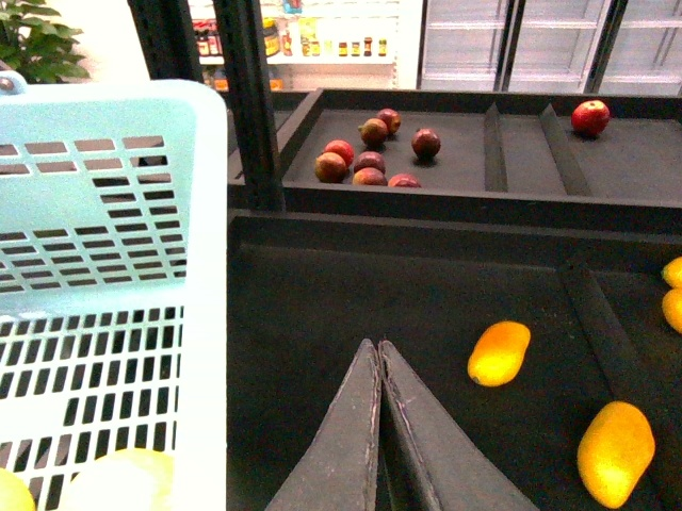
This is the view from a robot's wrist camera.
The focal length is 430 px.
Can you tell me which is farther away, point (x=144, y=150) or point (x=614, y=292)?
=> point (x=614, y=292)
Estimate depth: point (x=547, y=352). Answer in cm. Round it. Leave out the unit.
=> 60
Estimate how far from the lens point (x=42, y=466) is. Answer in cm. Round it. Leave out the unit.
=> 30
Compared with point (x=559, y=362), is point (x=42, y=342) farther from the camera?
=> no
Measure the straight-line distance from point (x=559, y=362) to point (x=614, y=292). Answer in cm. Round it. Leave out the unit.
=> 20
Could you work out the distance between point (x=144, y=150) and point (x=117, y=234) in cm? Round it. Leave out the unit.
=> 9
